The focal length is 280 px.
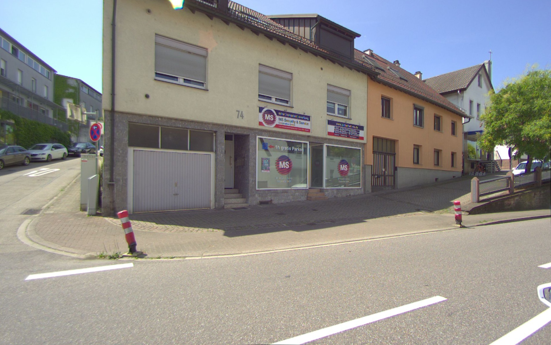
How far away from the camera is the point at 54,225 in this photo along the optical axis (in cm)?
720

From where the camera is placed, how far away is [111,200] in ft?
28.9

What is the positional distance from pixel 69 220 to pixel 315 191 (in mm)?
9849

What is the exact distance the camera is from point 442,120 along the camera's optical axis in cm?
2303

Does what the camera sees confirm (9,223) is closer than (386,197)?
Yes

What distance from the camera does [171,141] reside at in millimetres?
10171

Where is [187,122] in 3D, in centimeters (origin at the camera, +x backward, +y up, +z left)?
(-1017, 178, 324)

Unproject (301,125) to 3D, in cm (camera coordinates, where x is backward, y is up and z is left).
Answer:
(-1323, 220, -111)

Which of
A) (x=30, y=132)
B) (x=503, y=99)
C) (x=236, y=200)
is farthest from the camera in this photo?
(x=30, y=132)

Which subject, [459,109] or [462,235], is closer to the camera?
[462,235]

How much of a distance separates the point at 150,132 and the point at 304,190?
7181mm

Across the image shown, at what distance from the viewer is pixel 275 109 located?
1236 cm

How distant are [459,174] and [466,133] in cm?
451

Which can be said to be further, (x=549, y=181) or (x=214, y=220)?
(x=549, y=181)

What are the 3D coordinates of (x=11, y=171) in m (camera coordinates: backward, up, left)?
(-16.32, 0.16, 15.36)

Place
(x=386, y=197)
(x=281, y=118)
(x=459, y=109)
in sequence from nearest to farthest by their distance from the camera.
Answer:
(x=281, y=118) → (x=386, y=197) → (x=459, y=109)

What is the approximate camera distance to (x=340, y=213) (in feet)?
34.7

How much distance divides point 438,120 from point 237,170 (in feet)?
60.0

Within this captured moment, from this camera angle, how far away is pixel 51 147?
24.4 metres

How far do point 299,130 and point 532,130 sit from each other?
464 inches

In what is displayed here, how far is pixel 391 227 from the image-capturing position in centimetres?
879

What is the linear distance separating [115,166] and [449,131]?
2572 centimetres

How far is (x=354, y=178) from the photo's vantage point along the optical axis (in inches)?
646
